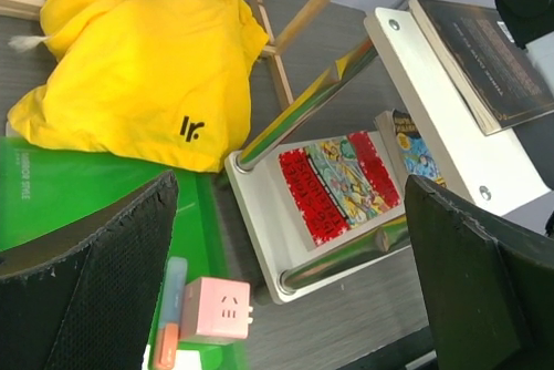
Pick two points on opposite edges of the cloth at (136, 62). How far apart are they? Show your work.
Real size: about 25.0 cm
Opposite edges: (48, 49), (247, 79)
Size in pixels = sqrt((247 - 48)^2 + (79 - 49)^2) = 201 px
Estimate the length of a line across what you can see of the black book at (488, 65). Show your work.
Real size: about 14.3 cm
Opposite edges: (451, 2), (522, 122)
Size in pixels = sqrt((522 - 451)^2 + (122 - 2)^2) = 139 px
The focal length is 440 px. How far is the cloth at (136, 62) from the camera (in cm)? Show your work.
Distance = focal length * real size / size in pixels = 440 * 25.0 / 201 = 54.7 cm
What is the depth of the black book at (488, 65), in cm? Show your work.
Distance = focal length * real size / size in pixels = 440 * 14.3 / 139 = 45.3 cm
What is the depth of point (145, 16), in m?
0.550
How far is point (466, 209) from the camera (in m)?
0.109
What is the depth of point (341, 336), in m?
0.604
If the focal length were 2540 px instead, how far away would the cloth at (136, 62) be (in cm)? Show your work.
Distance = focal length * real size / size in pixels = 2540 * 25.0 / 201 = 315.9 cm
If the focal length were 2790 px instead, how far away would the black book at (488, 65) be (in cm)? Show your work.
Distance = focal length * real size / size in pixels = 2790 * 14.3 / 139 = 287.0 cm
